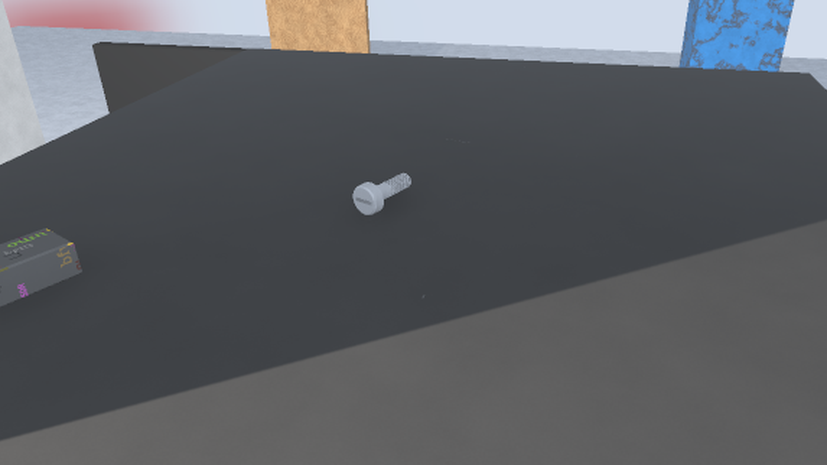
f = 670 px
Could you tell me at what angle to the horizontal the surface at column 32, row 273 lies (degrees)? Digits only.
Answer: 90
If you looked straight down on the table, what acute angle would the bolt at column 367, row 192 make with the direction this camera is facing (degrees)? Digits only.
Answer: 40
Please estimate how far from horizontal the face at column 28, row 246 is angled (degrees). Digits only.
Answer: 0
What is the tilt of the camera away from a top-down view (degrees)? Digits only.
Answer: 62
